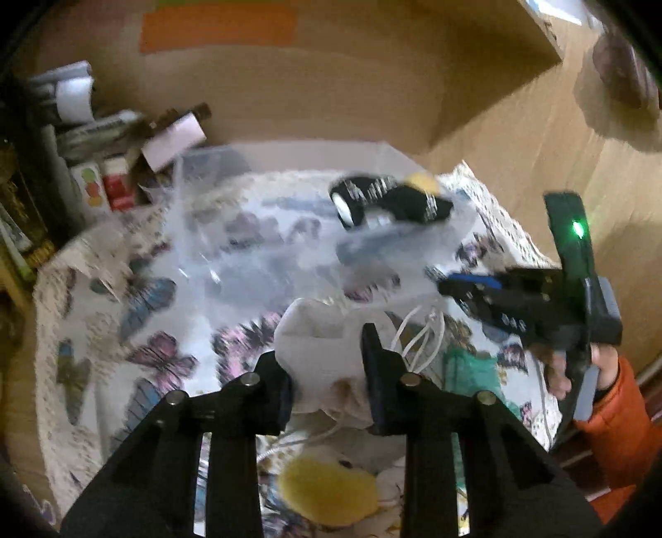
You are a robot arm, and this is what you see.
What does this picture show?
A black gripper holds a white cloth bag with drawstrings over a table covered with a butterfly-print cloth, with a clear plastic bin behind it and a person's hand holding another black device on the right.
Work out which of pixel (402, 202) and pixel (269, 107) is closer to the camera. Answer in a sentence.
I'd say pixel (402, 202).
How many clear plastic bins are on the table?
One
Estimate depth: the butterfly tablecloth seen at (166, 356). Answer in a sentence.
I'd say 13.9 cm.
